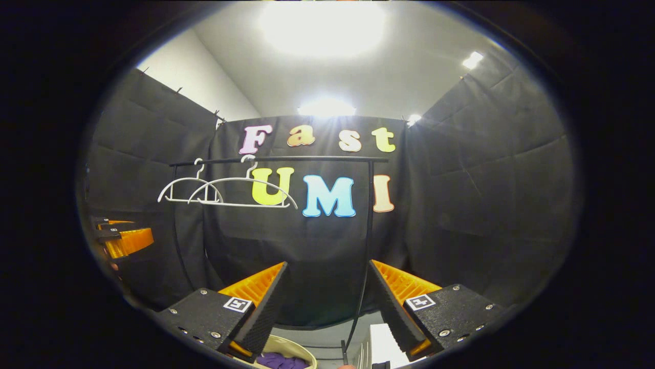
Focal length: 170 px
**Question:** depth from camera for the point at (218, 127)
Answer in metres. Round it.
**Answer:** 1.35 m

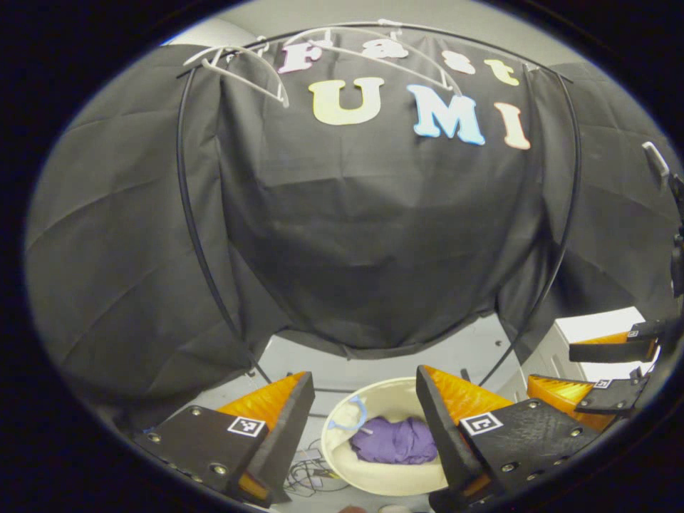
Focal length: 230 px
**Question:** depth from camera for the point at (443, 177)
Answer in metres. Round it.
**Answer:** 0.71 m

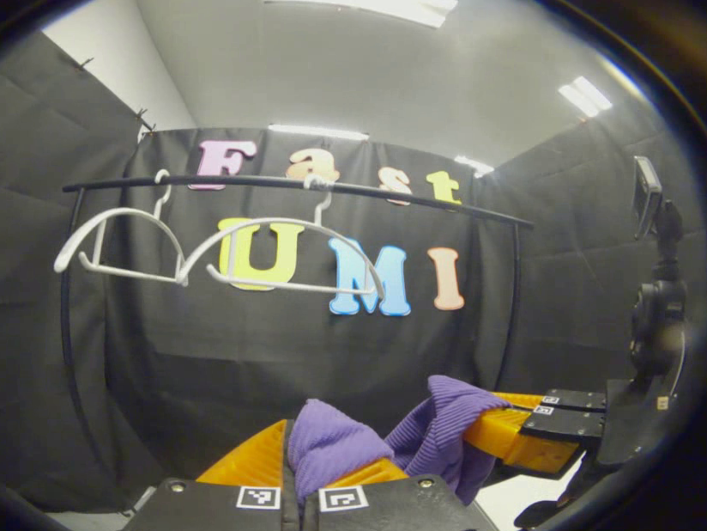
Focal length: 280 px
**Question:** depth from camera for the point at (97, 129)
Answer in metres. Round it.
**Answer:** 0.66 m

